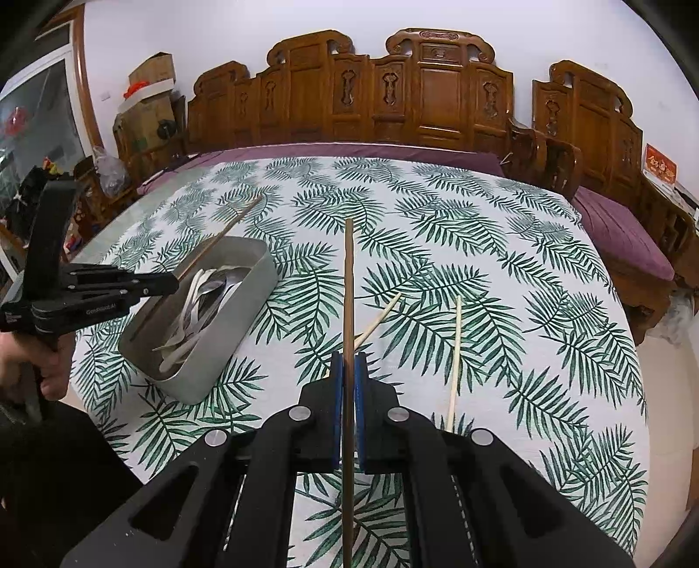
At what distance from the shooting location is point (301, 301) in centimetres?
31.6

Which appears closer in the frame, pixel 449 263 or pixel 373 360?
pixel 373 360

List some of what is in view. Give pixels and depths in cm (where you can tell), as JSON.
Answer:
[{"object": "leaf-print tablecloth", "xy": [502, 271], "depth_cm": 32.5}, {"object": "window", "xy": [39, 114]}]

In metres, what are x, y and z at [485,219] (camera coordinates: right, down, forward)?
(0.241, -0.131, 0.417)

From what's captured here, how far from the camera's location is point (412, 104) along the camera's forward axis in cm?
101.9

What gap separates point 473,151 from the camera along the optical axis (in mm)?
1030

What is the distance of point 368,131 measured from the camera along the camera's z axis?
3.811 ft

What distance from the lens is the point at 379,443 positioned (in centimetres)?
7.2

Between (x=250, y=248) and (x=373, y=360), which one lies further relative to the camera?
(x=250, y=248)

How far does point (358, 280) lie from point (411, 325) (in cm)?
9.1

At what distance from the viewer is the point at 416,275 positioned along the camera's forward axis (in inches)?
13.01

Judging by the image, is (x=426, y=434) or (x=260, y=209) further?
(x=260, y=209)

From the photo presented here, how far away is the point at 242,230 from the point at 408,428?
0.46 metres

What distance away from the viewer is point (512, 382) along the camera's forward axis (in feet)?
0.72

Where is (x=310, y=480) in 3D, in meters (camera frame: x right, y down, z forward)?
(-0.030, 0.149, 0.177)

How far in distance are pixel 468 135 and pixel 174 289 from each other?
1291mm

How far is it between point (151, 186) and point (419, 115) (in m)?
1.51

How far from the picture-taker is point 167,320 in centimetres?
29.4
